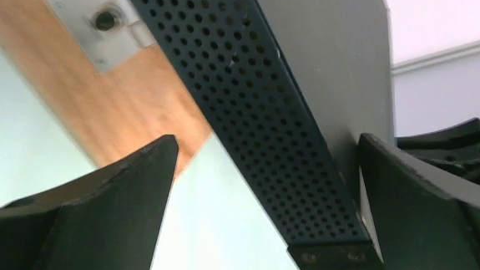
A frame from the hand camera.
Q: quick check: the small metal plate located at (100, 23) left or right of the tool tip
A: left
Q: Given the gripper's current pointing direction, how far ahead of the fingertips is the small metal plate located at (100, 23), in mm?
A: 206
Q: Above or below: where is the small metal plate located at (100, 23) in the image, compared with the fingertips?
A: above
